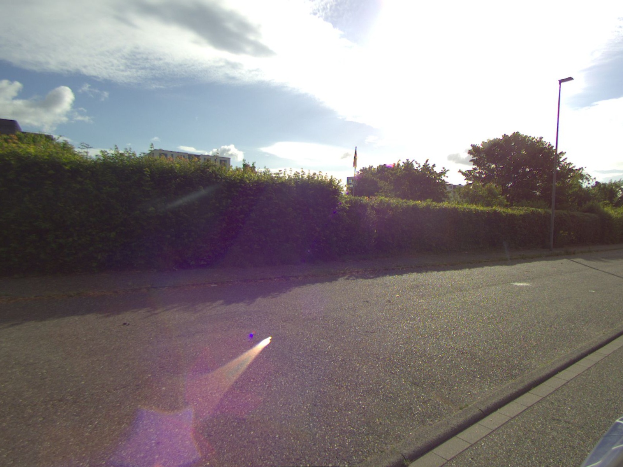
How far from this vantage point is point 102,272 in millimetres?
7456

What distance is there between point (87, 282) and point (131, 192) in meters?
2.04

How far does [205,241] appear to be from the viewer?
886 cm

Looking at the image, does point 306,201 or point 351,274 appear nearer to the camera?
point 351,274

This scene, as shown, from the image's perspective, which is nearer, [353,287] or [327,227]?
[353,287]

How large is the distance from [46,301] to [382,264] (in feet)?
25.0

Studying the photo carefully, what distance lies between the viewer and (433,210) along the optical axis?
14.4 meters

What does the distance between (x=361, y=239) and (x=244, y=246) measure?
4.06m

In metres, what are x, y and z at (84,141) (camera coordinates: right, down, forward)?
(-4.22, -1.64, 7.24)

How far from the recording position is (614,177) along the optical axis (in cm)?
4122

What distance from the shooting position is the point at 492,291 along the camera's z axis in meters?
7.97

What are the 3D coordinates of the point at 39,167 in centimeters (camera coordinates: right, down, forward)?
(-484, -114, 693)

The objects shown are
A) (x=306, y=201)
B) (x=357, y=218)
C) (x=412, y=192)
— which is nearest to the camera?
(x=306, y=201)

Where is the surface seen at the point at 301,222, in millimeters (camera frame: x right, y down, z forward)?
(-251, -286, 10486)

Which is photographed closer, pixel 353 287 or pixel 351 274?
pixel 353 287

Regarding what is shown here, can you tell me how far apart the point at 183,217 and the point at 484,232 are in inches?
521

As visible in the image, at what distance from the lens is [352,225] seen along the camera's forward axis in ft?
39.1

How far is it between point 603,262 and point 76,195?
57.0ft

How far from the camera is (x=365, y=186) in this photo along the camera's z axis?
1817 inches

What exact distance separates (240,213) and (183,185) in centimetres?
151

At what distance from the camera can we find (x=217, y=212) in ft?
29.4

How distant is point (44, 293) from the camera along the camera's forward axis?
19.0ft

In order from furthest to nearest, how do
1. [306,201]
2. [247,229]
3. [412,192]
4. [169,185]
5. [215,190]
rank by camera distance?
[412,192] → [306,201] → [247,229] → [215,190] → [169,185]
